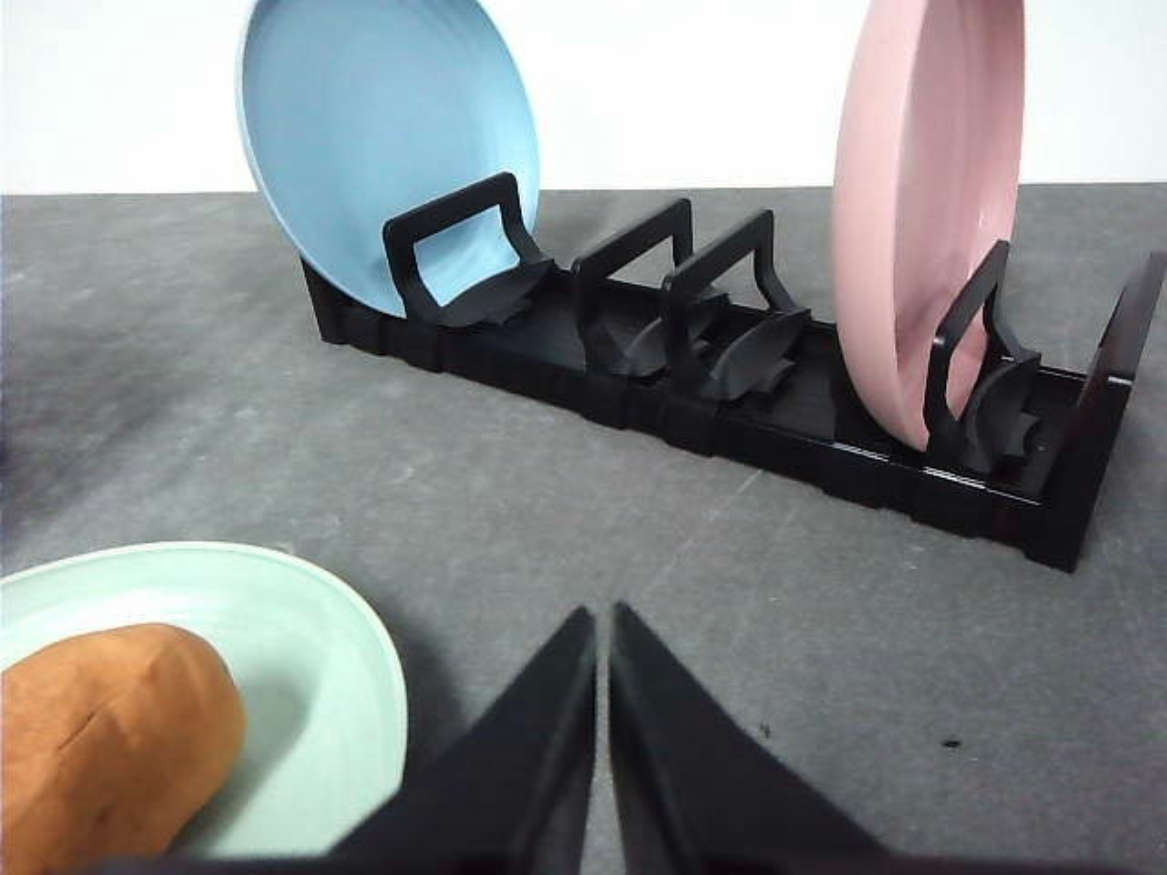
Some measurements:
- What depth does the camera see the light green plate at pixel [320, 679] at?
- ~0.264 metres.
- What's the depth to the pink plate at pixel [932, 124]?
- ~0.339 metres.
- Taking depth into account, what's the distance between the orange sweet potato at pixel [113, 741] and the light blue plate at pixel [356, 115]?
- ~0.358 metres.
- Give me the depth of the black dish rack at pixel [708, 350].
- ~0.436 metres.
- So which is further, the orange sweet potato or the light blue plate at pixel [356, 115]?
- The light blue plate.
